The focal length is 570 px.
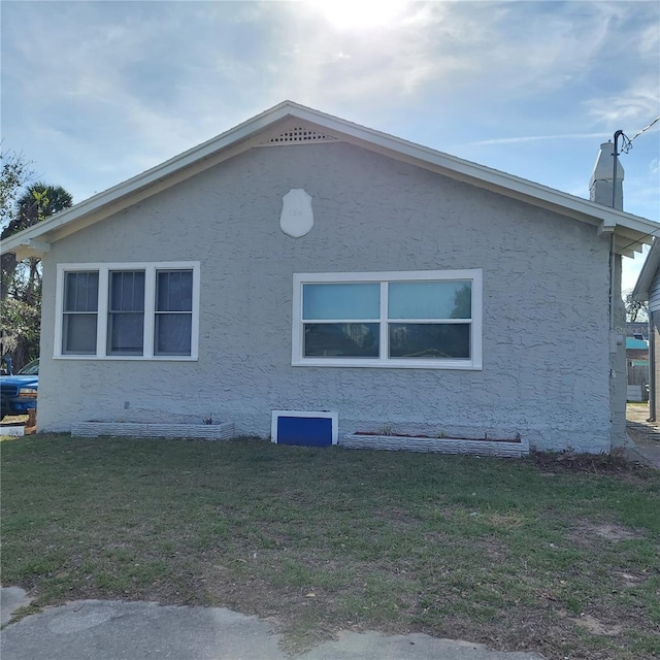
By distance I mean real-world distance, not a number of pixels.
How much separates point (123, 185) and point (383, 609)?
27.6 feet

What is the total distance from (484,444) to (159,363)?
5.63 meters

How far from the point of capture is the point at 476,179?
8625 millimetres

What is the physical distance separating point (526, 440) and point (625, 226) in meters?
3.35

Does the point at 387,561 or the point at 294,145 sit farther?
the point at 294,145

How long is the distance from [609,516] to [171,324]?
745 cm

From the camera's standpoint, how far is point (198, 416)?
9.78 meters

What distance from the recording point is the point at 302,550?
462cm

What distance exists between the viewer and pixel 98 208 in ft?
33.0

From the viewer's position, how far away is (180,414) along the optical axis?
988 centimetres

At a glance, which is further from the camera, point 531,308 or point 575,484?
point 531,308

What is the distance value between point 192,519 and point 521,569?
9.73ft

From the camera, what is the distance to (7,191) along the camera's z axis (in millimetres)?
22234

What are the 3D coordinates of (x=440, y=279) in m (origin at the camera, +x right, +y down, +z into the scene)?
(1.74, -0.78, 8.93)

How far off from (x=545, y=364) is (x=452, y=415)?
1.57 meters

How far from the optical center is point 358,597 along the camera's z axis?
12.3 ft

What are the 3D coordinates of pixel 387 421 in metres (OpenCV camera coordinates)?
(0.91, 1.44, 9.01)

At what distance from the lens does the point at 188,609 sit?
12.1 feet

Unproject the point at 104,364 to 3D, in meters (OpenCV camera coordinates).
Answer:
(-4.06, 0.62, 10.24)

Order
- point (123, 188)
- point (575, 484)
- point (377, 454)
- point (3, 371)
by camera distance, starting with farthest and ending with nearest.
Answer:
1. point (3, 371)
2. point (123, 188)
3. point (377, 454)
4. point (575, 484)

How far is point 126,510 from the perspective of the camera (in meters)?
5.67

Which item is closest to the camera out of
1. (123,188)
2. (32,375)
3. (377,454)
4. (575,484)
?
(575,484)

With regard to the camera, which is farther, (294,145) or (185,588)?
(294,145)
